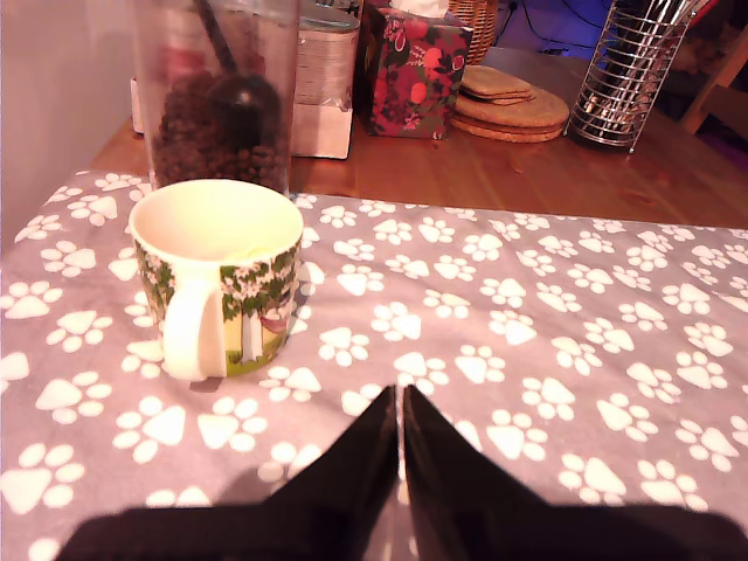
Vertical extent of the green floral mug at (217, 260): 8 centimeters
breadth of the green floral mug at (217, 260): 7 centimeters
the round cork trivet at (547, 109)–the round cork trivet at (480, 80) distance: 9 centimeters
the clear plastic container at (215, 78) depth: 32 centimeters
